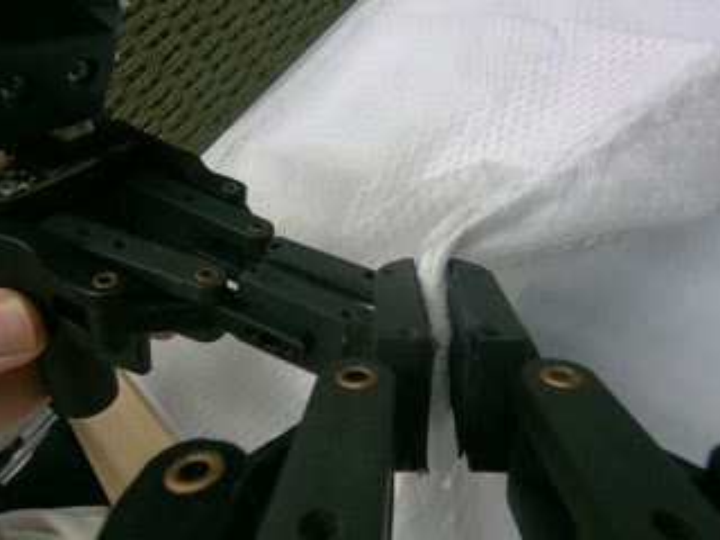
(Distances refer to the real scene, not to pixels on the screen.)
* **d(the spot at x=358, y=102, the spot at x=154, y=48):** 15 centimetres
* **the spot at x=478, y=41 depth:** 31 centimetres
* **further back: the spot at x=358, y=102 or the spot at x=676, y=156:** the spot at x=358, y=102
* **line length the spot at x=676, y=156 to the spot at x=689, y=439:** 9 centimetres
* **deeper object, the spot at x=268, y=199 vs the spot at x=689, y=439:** the spot at x=268, y=199
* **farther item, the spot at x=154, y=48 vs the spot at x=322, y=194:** the spot at x=154, y=48
